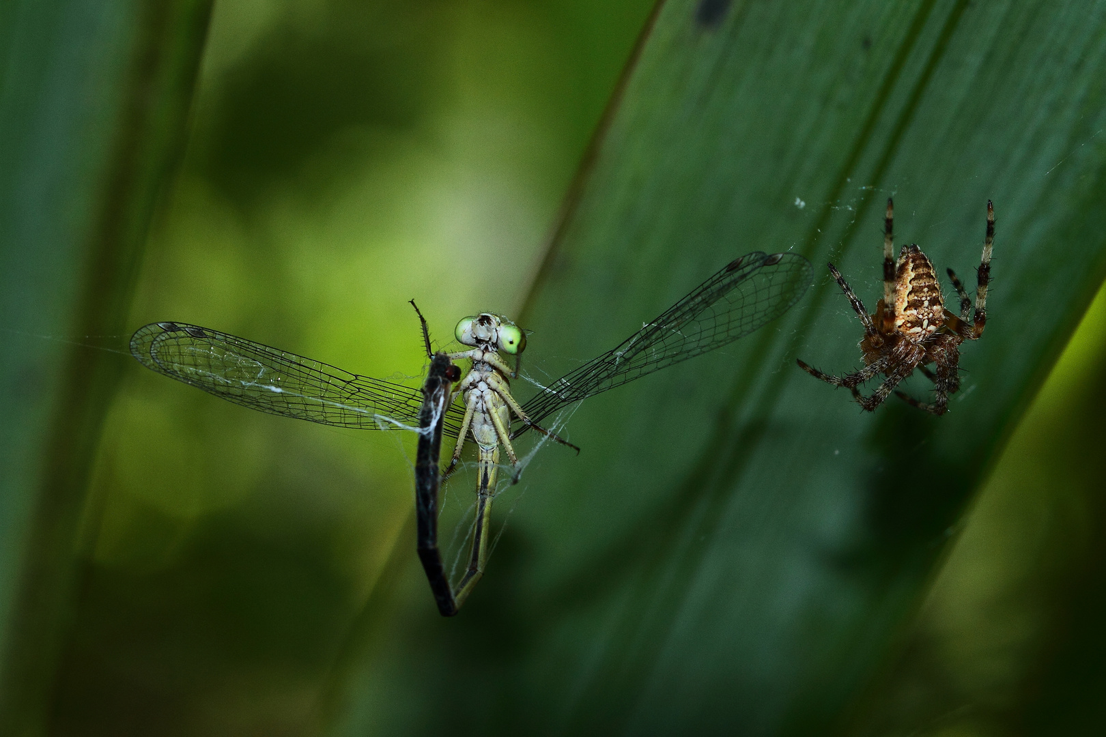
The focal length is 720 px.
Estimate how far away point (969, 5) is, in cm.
3.7
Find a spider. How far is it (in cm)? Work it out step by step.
Location: (913, 324)
Endpoints: (867, 410), (989, 200)
Apparent size = √((989 - 867)² + (410 - 200)²) = 243 px
Actual size ≈ 1.5 cm
Distance from the camera = focal length × actual size / apparent size = 720 × 1.5 / 243 = 4.4 cm
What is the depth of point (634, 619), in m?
0.042
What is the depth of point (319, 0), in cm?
6.4
